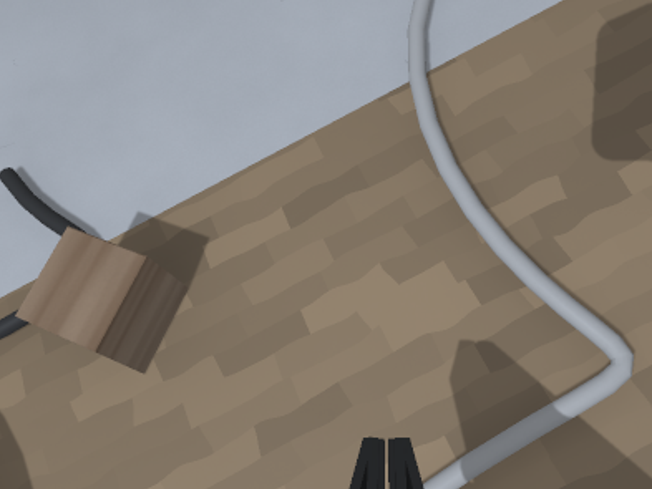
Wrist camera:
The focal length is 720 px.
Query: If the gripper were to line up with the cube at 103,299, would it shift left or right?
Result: Left
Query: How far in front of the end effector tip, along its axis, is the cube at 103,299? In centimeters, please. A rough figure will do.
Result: 6 centimeters
